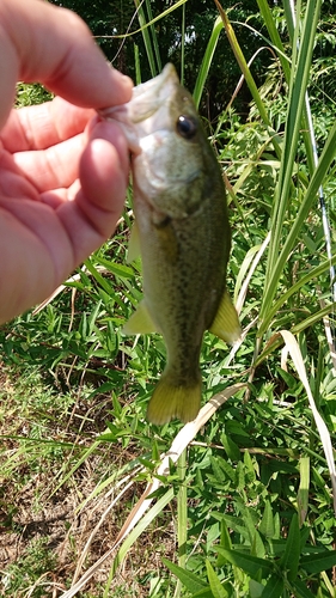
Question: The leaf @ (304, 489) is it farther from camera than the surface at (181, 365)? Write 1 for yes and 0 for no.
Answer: 1

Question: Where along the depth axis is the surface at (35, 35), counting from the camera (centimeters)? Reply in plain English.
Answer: From where the picture was taken, the surface at (35, 35) is about 62.6 cm away.

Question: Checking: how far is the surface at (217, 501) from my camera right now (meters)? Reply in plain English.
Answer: In camera coordinates, the surface at (217, 501) has a depth of 0.865 m.

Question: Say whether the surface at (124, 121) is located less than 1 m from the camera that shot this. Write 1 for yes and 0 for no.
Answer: 1

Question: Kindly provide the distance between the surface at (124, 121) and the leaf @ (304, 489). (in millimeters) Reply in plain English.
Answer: The Euclidean distance from the surface at (124, 121) to the leaf @ (304, 489) measures 409 mm.

